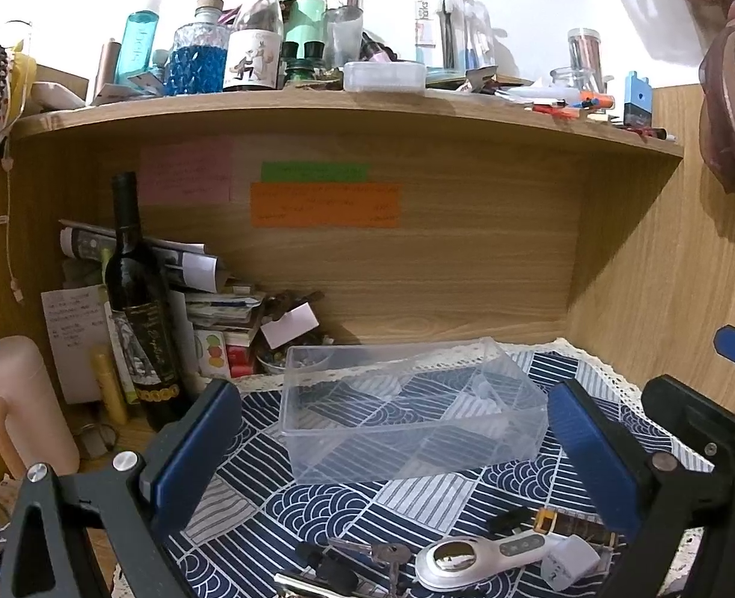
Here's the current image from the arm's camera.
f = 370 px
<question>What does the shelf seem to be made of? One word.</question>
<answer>Wood</answer>
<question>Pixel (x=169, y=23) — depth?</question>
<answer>377 millimeters.</answer>
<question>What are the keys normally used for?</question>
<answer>They are normally used for opening locks.</answer>
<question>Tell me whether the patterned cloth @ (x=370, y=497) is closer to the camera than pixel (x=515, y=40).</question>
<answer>Yes.</answer>
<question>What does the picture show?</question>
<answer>A gripper's two blue-padded fingers reach toward a cluttered wooden desk nook with a clear bin, a dark bottle, small items in front and a crowded shelf above.</answer>
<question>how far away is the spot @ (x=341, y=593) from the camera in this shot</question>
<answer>193 millimeters.</answer>
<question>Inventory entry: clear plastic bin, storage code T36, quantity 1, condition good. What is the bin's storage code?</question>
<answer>The bin's storage code is T36.</answer>
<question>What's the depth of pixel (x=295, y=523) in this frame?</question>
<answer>271 millimeters.</answer>
